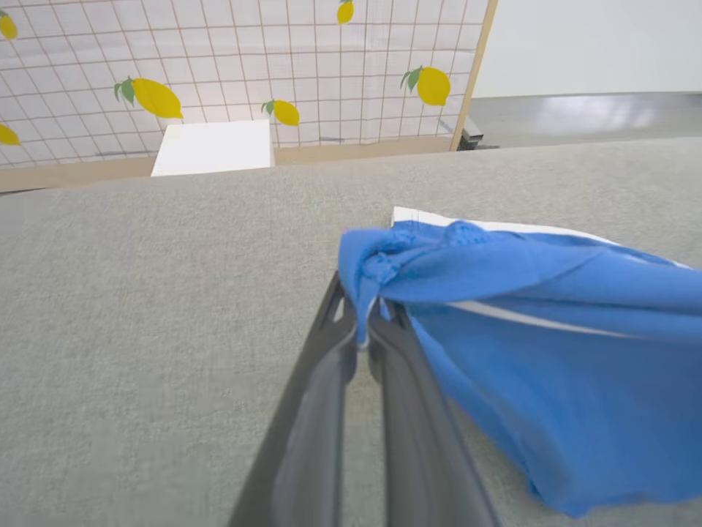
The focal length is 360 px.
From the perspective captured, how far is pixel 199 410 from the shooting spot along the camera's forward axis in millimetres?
193

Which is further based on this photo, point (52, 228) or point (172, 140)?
point (172, 140)

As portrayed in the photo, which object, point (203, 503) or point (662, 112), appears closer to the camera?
point (203, 503)

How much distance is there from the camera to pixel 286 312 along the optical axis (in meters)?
0.231

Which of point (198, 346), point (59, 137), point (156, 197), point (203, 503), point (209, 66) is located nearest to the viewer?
point (203, 503)

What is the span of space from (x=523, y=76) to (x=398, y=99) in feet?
1.534

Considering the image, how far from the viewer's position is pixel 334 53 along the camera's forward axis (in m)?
0.702

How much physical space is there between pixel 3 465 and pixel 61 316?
3.48 inches

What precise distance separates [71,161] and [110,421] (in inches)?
32.91

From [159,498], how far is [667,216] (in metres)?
0.418

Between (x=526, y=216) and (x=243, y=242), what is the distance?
0.230 meters

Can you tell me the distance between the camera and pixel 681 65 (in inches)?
41.73

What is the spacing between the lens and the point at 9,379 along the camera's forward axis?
202 mm

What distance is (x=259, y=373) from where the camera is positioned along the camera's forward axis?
206 mm

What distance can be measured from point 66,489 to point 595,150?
512mm

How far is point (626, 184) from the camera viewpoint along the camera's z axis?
1.097 ft

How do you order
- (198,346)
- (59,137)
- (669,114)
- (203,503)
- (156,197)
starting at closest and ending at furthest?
(203,503)
(198,346)
(156,197)
(59,137)
(669,114)

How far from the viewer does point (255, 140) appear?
734 millimetres

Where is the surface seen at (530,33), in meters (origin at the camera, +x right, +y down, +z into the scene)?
(0.470, -0.604, 0.909)

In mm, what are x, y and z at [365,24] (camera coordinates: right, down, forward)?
(27, -460, 669)

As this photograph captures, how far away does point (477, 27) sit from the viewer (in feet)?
2.319

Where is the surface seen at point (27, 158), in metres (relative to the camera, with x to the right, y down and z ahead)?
(-0.714, -0.231, 0.752)

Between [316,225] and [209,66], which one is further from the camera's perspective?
[209,66]
